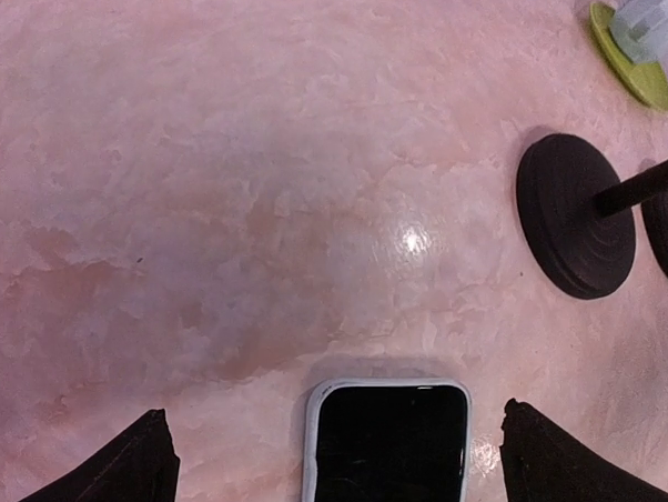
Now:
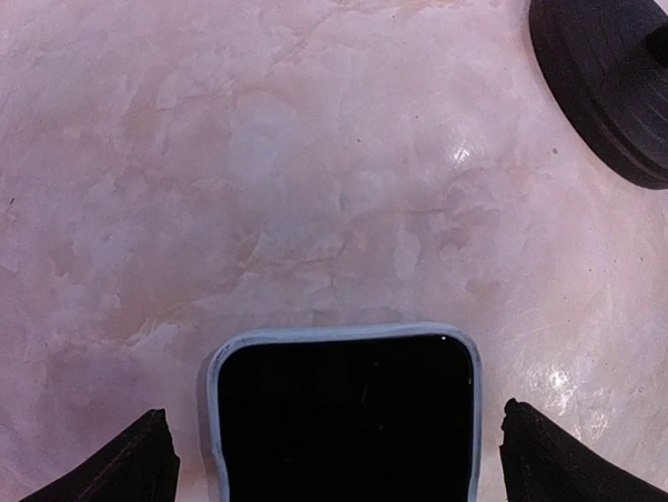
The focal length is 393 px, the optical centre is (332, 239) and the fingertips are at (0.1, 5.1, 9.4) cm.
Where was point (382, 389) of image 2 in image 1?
[416, 416]
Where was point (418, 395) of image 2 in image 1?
[436, 421]
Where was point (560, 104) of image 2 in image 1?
[528, 242]
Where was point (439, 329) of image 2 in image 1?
[449, 382]
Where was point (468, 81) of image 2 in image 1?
[474, 223]
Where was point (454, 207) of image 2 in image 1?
[458, 308]
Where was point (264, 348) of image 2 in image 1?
[349, 389]
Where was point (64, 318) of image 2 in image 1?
[188, 360]
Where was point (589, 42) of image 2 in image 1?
[555, 200]
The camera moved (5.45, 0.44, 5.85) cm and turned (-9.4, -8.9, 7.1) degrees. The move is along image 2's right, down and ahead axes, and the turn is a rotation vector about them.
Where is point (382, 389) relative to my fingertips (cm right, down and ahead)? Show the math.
In image 1: (416, 416)
Lens distortion: too large to triangulate
Depth by eye ≈ 9.8 cm
Right of the camera ≈ 1.3 cm
Down from the camera ≈ 4.0 cm
From the fingertips = (right, down, depth) - fingertips = (1.3, 4.0, 9.8) - (0.1, 5.1, 9.4) = (1.2, -1.1, 0.4) cm
Between the fingers? maybe
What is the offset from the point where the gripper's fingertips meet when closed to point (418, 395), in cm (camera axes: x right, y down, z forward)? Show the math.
In image 1: (436, 421)
Lens distortion: too large to triangulate
Depth by eye ≈ 9.8 cm
Right of the camera ≈ 2.3 cm
Down from the camera ≈ 4.2 cm
From the fingertips = (right, down, depth) - fingertips = (2.3, 4.2, 9.8) - (0.1, 5.1, 9.4) = (2.2, -0.9, 0.4) cm
Between the fingers? maybe
